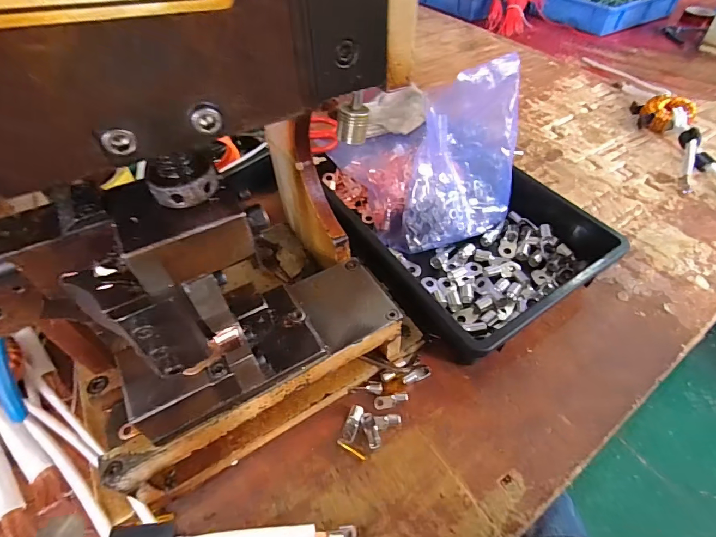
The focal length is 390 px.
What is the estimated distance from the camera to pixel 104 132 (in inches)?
5.86

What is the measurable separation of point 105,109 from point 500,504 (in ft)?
1.229

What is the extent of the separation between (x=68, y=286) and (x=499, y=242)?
1.492 feet

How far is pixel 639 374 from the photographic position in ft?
1.270

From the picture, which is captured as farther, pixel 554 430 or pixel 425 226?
pixel 425 226

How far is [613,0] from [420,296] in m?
1.292

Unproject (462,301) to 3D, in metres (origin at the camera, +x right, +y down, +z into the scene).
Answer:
(0.121, 0.037, 0.442)

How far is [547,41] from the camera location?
974 mm

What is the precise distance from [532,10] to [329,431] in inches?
51.07

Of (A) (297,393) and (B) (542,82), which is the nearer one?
(A) (297,393)

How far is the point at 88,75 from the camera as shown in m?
0.135

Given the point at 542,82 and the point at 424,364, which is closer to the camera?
the point at 424,364

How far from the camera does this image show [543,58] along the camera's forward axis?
2.864 feet

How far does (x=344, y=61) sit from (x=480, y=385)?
1.085 ft

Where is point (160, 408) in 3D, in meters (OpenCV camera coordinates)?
(-0.125, 0.089, 0.262)

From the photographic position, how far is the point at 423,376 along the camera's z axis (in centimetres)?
39.4

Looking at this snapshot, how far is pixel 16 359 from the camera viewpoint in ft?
1.179

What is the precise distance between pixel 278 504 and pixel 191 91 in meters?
0.318

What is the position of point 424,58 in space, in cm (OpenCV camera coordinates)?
(16.0, -50.1, 90.0)

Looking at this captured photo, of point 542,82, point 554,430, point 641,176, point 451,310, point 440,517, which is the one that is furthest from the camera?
point 542,82

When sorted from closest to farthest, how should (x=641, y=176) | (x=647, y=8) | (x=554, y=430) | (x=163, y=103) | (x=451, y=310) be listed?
(x=163, y=103), (x=554, y=430), (x=451, y=310), (x=641, y=176), (x=647, y=8)

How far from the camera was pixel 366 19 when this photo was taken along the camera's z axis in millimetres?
167

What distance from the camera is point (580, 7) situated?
1002 millimetres
